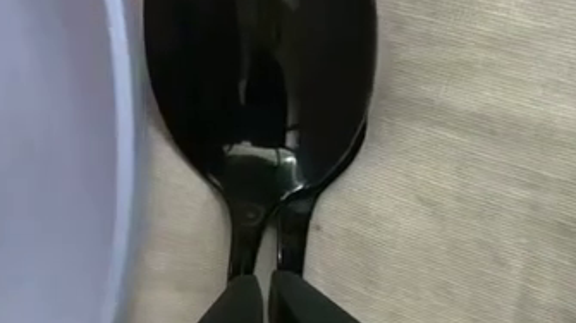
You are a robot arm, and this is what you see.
Operator: Work out how far pixel (71, 169) is from the camera's viewpoint. A rough figure will do.
Robot: Its depth is about 5 inches.
Operator: What is the Euclidean distance between the spoon located at (255, 30) and the beige napkin located at (509, 114)? A rough figure will do.
Robot: Roughly 2 inches in a straight line.
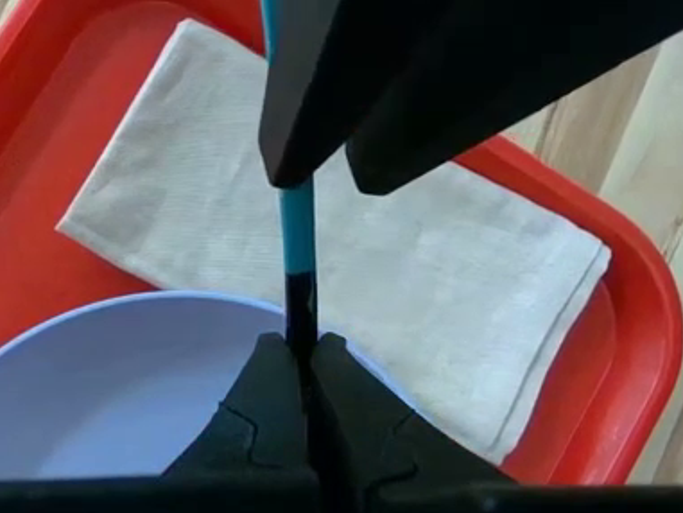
Operator: Work out how far the teal-handled black fork located at (294, 228) is from the camera's viewpoint. A rough figure will do.
Robot: Its depth is about 4 inches.
Operator: What is the Euclidean distance between the teal-handled black fork located at (294, 228) and pixel (554, 230)? A rough figure will do.
Robot: Roughly 9 inches in a straight line.
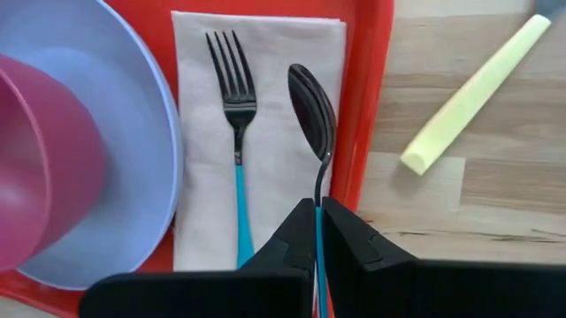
Operator: Work out how far the napkin located at (266, 53) is from the camera's viewpoint. A rough figure will do.
Robot: Its depth is about 8 inches.
Operator: What is the Euclidean distance between the napkin located at (266, 53) and pixel (439, 203)? A rough figure will do.
Robot: Roughly 6 inches in a straight line.
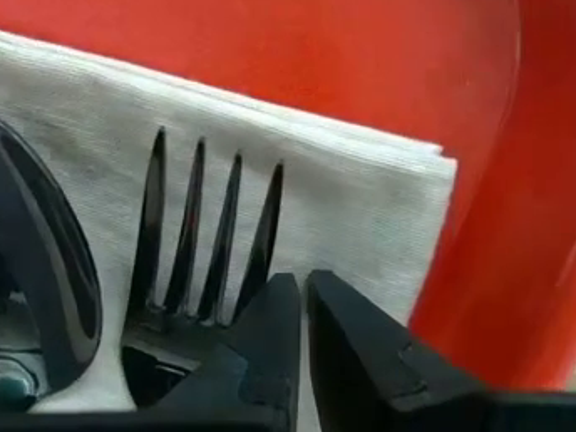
Operator: Work out how far pixel (128, 307) is from the camera's viewpoint. A rough figure will do.
Robot: Its depth is about 4 inches.
Operator: What is the Euclidean distance between the white napkin located at (374, 200) and the fork located at (164, 340)? A rough figure will do.
Robot: Roughly 2 inches in a straight line.
